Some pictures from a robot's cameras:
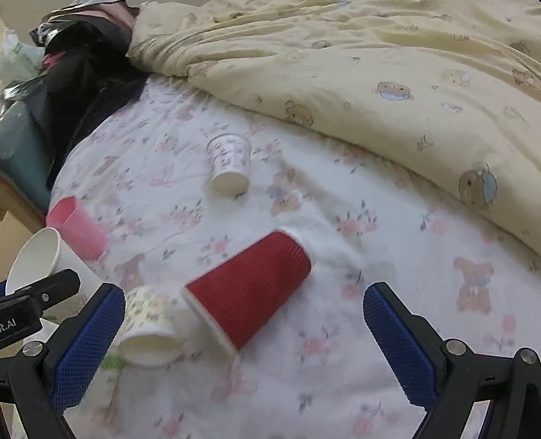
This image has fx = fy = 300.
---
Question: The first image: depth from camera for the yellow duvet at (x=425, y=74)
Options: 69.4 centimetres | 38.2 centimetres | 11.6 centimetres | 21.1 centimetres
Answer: 38.2 centimetres

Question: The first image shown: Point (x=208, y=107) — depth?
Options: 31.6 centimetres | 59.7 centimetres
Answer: 59.7 centimetres

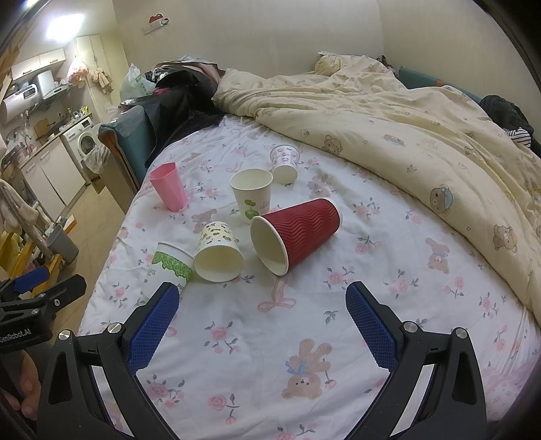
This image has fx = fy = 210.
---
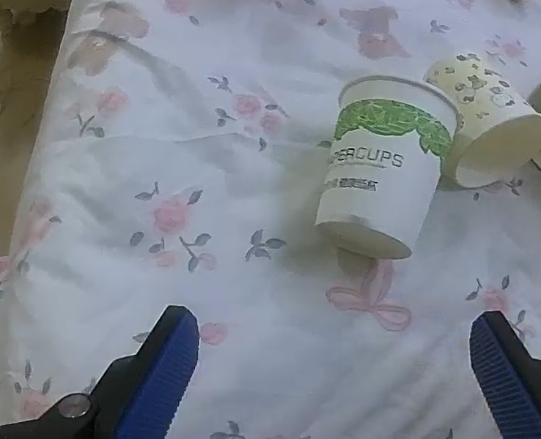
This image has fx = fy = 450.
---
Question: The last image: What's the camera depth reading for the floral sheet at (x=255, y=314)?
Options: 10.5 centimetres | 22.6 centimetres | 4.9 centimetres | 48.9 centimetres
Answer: 22.6 centimetres

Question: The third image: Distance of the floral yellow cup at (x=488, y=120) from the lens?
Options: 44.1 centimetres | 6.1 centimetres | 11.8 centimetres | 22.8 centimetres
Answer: 22.8 centimetres

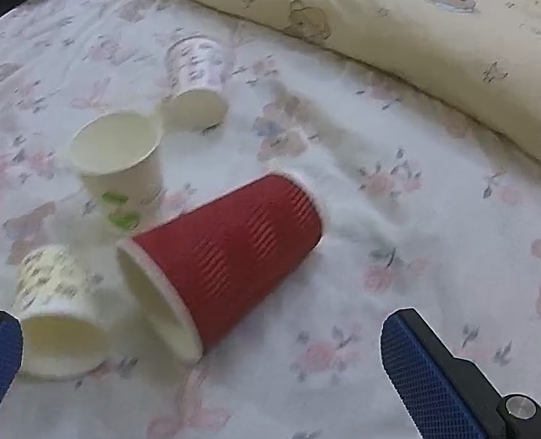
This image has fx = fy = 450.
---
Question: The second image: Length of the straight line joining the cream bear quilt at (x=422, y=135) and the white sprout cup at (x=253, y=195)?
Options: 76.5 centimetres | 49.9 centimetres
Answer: 49.9 centimetres

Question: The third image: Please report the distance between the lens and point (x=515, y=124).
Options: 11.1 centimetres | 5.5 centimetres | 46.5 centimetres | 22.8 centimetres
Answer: 22.8 centimetres

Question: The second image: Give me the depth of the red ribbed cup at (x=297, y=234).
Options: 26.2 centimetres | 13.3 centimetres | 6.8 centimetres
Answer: 26.2 centimetres

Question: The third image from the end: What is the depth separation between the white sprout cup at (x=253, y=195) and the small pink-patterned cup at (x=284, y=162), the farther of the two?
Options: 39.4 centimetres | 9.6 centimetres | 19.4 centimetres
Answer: 9.6 centimetres

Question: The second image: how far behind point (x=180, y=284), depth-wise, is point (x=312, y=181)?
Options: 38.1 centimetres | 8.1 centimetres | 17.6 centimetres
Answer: 17.6 centimetres

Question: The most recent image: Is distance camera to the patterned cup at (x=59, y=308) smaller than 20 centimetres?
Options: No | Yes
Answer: No

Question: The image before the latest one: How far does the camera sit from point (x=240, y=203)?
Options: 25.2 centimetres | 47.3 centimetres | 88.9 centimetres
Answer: 25.2 centimetres

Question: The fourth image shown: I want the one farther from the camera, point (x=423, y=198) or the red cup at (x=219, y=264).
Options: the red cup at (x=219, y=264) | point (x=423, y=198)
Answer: point (x=423, y=198)

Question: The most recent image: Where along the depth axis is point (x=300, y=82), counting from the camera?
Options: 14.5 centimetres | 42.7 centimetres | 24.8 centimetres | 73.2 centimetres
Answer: 42.7 centimetres

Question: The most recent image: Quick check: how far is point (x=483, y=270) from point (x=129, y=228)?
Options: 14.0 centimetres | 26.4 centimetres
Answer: 26.4 centimetres

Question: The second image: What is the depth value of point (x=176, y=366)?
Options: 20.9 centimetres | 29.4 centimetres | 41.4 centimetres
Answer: 20.9 centimetres

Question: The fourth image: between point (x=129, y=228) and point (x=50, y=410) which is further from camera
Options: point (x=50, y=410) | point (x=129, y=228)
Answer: point (x=129, y=228)

